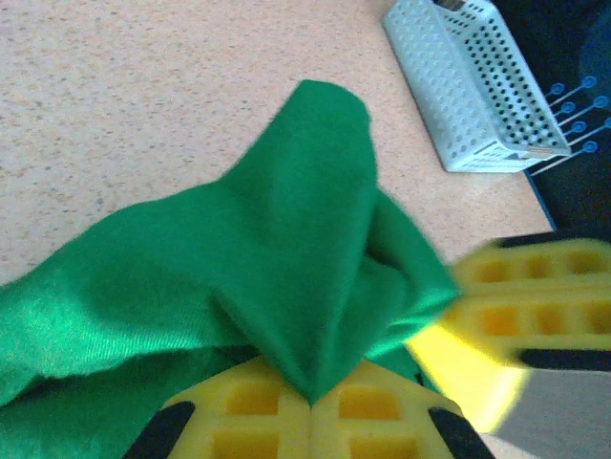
Question: What distance separates point 325,400 from the camera? Reply in plain English.
Answer: Point 325,400 sits about 6.5 centimeters away.

Question: What distance separates point 530,401 from the camera? Reply in plain English.
Answer: Point 530,401 sits about 9.2 centimeters away.

Question: What distance separates point 509,163 from the camera? Reply in plain English.
Answer: Point 509,163 sits about 53.1 centimeters away.

Question: What distance separates point 126,54 from the camera? Reply in plain English.
Answer: Point 126,54 sits about 31.7 centimeters away.

Question: What distance separates point 20,216 from the camera? Reply in plain English.
Answer: Point 20,216 sits about 23.3 centimeters away.

